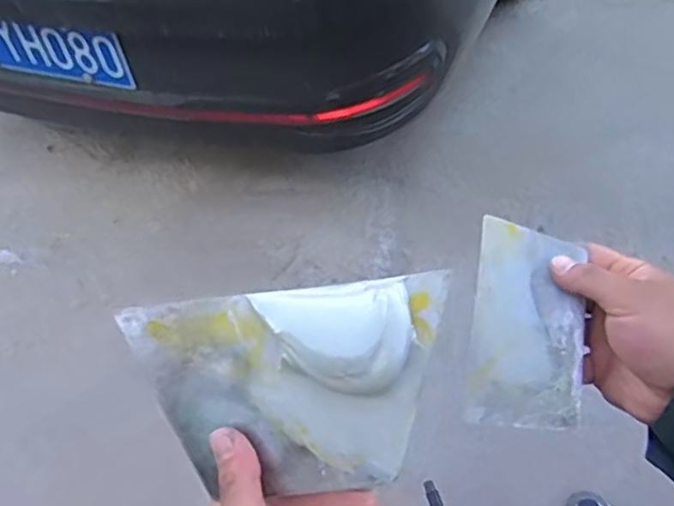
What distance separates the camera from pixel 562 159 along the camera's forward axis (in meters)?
1.75

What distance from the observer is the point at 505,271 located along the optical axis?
1.476 feet

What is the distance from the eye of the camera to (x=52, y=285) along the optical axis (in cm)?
187.1

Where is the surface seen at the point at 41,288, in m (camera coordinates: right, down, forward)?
(-0.765, 0.102, 1.872)

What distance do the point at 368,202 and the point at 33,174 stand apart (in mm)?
990

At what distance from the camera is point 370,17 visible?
1.45 m

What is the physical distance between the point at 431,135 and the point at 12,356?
1200 mm

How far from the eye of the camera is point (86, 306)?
5.855 ft

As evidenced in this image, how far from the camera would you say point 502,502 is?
1401 mm

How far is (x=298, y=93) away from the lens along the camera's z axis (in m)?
1.55

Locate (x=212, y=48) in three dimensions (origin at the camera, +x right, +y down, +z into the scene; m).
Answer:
(-0.230, -0.383, 1.371)

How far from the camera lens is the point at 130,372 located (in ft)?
5.36

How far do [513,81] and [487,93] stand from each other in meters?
0.09

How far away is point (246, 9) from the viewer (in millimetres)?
1325

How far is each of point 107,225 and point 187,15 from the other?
2.704 feet

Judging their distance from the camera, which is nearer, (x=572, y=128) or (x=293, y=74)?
(x=293, y=74)

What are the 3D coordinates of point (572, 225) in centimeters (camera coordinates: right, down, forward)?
(61.1, -7.3, 170.2)

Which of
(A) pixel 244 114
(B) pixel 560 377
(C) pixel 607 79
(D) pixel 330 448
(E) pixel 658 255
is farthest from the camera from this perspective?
(C) pixel 607 79

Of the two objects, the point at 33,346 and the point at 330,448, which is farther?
the point at 33,346

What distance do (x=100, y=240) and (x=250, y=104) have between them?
27.81 inches

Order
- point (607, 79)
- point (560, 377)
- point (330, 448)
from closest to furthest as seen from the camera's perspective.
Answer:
point (330, 448) < point (560, 377) < point (607, 79)

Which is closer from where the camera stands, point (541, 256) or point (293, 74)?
point (541, 256)

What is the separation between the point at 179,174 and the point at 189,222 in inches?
6.60
